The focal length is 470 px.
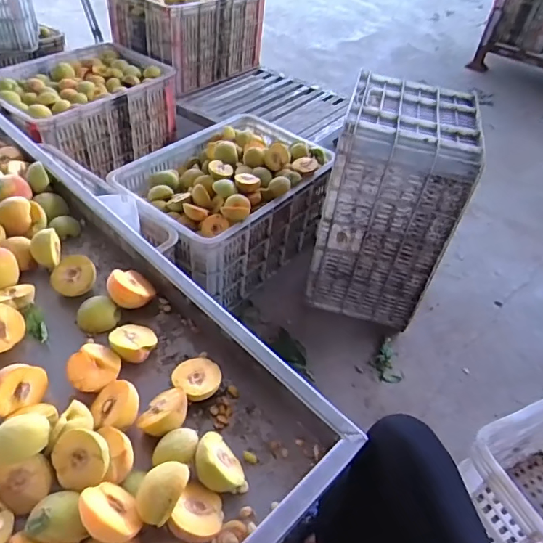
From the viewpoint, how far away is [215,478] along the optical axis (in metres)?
0.50

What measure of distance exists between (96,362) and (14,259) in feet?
0.72

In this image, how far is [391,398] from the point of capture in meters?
1.09

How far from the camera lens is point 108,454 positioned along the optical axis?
19.16 inches

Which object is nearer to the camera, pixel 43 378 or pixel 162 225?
pixel 43 378

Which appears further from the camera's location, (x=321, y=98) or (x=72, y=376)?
(x=321, y=98)

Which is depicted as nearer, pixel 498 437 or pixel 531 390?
pixel 498 437

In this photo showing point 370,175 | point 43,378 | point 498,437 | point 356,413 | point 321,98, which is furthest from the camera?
point 321,98

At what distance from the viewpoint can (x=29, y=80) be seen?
1430mm

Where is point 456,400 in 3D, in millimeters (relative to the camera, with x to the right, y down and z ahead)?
(445, 310, 1143)

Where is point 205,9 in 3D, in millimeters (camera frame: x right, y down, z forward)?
(-224, -894, 1618)

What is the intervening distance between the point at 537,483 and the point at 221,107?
1.48m

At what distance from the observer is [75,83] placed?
1457mm

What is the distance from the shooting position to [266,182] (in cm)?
117.9

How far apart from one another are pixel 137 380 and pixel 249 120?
104.1 centimetres

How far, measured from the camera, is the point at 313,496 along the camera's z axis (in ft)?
1.58

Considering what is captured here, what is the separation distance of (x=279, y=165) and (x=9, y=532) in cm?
95.7

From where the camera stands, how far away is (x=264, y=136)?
1446 mm

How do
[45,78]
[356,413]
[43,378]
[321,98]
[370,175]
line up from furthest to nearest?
[321,98] → [45,78] → [356,413] → [370,175] → [43,378]

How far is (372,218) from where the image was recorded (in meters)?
1.03

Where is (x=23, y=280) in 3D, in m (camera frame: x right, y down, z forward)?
(-0.373, 0.014, 0.714)

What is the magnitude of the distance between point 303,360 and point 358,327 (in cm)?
18.3

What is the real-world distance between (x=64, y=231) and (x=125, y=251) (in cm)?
11.1
